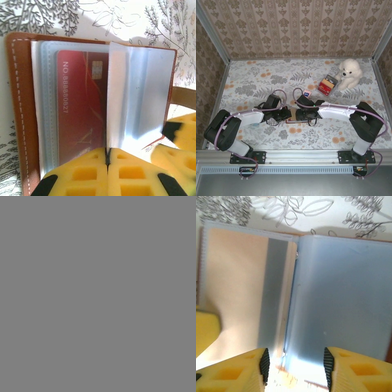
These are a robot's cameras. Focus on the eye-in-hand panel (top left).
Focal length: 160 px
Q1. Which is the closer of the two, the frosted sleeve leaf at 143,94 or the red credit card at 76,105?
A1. red credit card

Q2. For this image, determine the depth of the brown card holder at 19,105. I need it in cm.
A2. 7.7

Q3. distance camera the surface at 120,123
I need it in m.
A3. 0.127

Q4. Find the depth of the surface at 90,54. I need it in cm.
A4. 9.2

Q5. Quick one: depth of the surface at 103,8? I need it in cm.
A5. 10.2

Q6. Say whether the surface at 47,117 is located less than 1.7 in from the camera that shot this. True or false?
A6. false

